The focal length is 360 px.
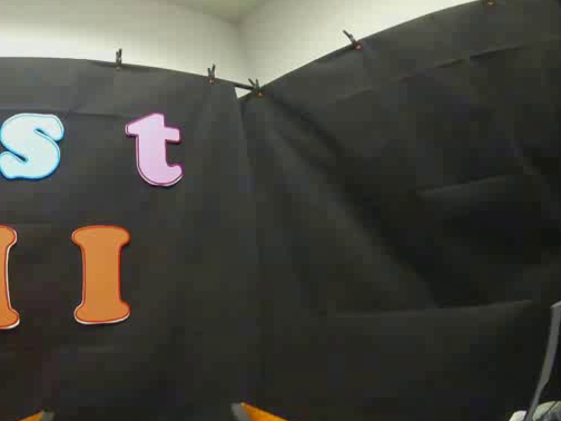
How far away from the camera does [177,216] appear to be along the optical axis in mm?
1149

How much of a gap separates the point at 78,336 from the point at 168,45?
5.416 feet

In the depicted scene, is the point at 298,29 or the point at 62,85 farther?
the point at 298,29

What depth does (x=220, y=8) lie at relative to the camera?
6.712 feet

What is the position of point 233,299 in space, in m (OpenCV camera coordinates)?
(-0.155, 0.345, 1.191)

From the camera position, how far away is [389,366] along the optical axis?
982 mm

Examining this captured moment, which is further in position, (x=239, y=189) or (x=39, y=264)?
(x=239, y=189)

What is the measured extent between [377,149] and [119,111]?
2.925 ft

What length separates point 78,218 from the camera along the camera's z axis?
3.057ft

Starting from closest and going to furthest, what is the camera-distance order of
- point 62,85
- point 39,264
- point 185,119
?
point 39,264 → point 62,85 → point 185,119

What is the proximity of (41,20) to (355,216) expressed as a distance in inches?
65.02

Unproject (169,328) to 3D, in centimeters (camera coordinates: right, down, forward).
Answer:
(-33.1, 41.9, 102.0)

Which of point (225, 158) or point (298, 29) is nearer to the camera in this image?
point (225, 158)

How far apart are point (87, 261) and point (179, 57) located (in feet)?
4.34

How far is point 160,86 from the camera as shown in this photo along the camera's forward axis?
1.29 m

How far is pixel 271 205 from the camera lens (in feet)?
4.50

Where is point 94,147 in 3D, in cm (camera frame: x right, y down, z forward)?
(-57.8, -25.1, 103.0)

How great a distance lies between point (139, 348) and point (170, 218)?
19.19 inches

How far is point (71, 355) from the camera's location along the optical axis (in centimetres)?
80.6

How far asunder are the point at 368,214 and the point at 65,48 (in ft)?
4.69

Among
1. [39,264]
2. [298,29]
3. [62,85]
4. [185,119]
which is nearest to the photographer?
[39,264]

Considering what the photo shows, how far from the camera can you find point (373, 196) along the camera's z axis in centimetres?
115.9

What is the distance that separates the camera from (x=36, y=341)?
2.461 feet
